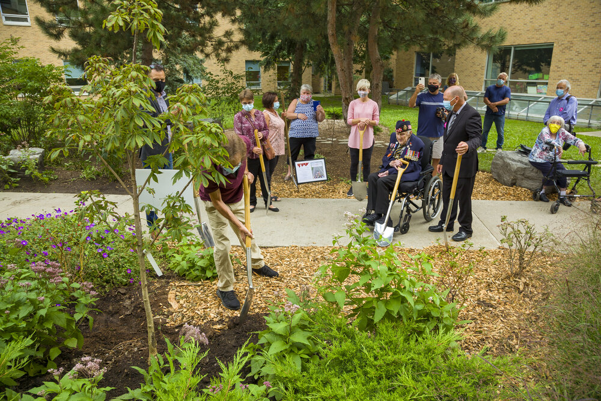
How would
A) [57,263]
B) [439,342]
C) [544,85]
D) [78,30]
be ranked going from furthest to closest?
[544,85]
[78,30]
[57,263]
[439,342]

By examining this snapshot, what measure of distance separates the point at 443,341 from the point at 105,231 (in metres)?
3.73

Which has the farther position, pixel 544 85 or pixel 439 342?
pixel 544 85

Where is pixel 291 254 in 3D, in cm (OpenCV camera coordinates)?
(-10, 64, 496)

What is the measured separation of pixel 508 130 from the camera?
576 inches

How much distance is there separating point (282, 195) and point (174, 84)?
35.5 ft

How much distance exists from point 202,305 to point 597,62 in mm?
18688

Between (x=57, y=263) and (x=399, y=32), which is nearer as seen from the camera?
(x=57, y=263)

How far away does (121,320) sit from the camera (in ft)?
11.3

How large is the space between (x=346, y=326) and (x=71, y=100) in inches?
84.2

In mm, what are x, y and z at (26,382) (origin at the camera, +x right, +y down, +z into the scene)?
(-1742, 1155, 2658)

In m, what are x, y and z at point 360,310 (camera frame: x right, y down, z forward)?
(0.41, 0.74, 2.82)

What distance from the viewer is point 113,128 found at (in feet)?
7.55

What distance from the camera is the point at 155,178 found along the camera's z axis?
264 centimetres

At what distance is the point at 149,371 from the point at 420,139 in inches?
186

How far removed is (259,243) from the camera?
5266mm

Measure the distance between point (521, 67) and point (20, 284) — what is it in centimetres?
2184

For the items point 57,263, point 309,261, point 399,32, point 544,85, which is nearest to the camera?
point 57,263

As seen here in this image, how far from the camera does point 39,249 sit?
3943 millimetres

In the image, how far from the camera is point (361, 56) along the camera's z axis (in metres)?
21.9

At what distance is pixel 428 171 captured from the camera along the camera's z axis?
19.4 feet

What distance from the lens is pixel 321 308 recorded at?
9.09 ft

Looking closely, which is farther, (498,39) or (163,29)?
(498,39)
